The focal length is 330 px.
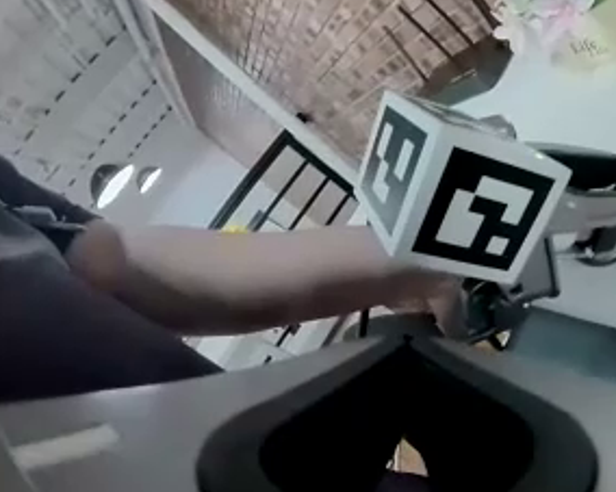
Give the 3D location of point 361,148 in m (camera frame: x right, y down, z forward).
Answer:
(0.299, -0.575, 1.868)

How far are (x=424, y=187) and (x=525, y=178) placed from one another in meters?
0.042

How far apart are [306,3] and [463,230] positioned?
1.193 m

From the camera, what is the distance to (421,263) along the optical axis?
137 millimetres

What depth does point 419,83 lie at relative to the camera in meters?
0.958

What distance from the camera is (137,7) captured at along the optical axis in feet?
7.392

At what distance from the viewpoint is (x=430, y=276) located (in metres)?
0.185

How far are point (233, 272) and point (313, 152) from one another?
1897mm

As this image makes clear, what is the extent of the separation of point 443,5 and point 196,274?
80.4 cm

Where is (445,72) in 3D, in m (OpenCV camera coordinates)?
(0.289, -0.380, 0.604)

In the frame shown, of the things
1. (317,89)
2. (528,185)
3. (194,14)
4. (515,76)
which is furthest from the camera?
(194,14)

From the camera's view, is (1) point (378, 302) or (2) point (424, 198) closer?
(2) point (424, 198)

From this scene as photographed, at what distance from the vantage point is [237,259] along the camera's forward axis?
23.8cm

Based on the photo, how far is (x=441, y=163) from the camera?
0.111 meters

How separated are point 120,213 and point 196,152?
132.1 centimetres

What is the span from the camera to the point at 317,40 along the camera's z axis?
113.7 centimetres

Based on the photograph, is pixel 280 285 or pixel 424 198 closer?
pixel 424 198

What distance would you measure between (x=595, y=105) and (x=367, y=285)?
0.323 metres

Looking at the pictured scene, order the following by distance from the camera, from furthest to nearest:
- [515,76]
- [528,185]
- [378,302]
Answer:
[515,76]
[378,302]
[528,185]

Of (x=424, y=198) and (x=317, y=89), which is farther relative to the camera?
(x=317, y=89)

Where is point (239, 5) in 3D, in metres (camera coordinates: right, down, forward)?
(-0.380, -1.062, 1.290)

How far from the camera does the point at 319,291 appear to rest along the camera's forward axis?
0.701ft

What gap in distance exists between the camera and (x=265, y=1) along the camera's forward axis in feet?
3.681
